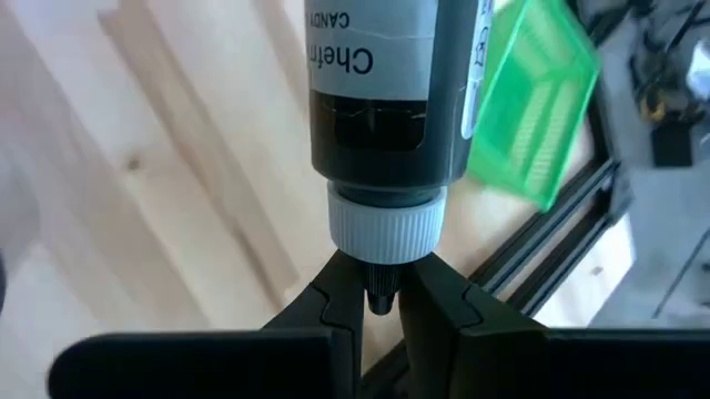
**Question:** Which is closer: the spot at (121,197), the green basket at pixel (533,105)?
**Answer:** The spot at (121,197) is nearer.

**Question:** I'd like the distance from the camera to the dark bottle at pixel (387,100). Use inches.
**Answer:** Somewhere near 2.6 in.

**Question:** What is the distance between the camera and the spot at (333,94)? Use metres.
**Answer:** About 0.069 m.

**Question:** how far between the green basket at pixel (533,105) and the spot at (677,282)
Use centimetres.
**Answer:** Looks like 338.8 cm.

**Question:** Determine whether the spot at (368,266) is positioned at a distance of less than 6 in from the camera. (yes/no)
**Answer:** yes

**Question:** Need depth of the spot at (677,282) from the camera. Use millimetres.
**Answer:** 2720 mm or so.

